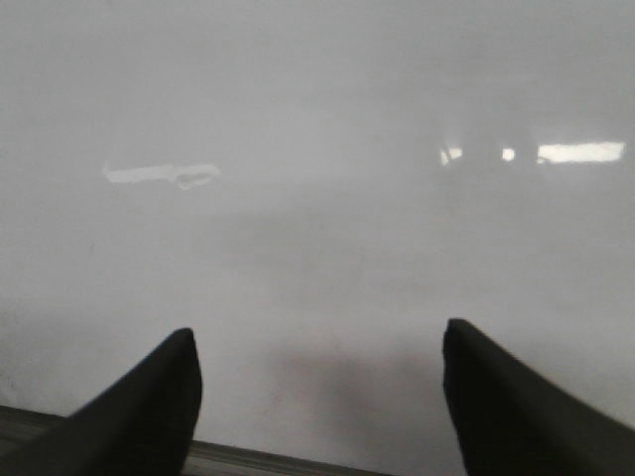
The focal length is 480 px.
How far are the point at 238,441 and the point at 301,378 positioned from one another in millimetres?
53

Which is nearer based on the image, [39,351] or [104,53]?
[104,53]

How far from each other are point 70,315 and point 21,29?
142 mm

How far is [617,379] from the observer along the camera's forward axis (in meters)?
0.178

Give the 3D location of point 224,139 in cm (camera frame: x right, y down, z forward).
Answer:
(-4.0, -3.7, 20.3)

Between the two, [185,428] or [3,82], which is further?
[3,82]

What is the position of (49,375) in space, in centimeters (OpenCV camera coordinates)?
(-15.3, 8.3, 27.6)

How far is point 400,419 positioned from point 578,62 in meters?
0.155

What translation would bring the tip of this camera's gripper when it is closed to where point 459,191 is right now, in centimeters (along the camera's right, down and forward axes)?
(5.0, -4.5, 6.0)

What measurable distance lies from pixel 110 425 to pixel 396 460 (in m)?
0.174

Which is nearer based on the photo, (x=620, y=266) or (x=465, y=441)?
(x=465, y=441)

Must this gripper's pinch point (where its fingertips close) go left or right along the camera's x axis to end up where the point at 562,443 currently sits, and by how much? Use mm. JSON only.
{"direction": "right", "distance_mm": 32}

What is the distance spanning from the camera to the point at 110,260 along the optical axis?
0.788ft

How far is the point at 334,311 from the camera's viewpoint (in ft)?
0.676

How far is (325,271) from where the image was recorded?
202 mm

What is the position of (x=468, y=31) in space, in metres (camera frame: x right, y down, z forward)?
(0.049, -0.066, 0.163)

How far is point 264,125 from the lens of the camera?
19.5 cm

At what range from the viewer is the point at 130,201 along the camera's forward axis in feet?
0.747

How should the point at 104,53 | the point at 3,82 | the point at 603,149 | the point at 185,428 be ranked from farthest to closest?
the point at 3,82, the point at 104,53, the point at 603,149, the point at 185,428

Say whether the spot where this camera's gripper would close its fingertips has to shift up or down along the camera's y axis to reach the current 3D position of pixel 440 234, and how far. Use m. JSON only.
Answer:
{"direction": "up", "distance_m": 0.029}

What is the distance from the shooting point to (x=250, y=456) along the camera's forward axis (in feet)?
0.792

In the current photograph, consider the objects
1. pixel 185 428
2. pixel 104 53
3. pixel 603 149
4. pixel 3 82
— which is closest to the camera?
pixel 185 428

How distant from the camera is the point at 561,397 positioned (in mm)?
81

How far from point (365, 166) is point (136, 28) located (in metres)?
0.113

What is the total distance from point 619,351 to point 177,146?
19.0 cm

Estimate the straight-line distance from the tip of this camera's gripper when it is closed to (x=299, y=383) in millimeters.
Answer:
114

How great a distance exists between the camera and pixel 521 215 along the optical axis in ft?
0.567
